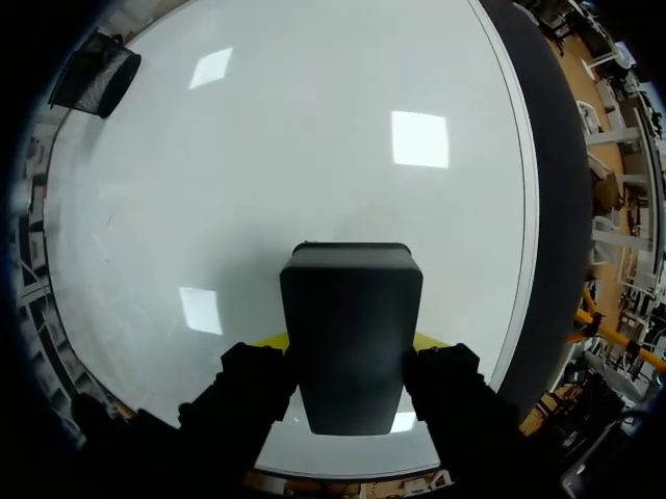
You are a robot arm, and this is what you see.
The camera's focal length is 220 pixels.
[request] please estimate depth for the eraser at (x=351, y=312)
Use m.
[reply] 0.074 m
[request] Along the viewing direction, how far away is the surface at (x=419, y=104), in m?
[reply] 0.098 m
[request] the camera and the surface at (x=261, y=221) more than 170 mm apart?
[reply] no
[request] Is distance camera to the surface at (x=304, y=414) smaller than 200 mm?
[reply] yes
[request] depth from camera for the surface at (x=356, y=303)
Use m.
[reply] 0.073 m
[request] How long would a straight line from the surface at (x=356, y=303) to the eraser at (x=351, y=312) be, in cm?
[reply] 0.4 cm
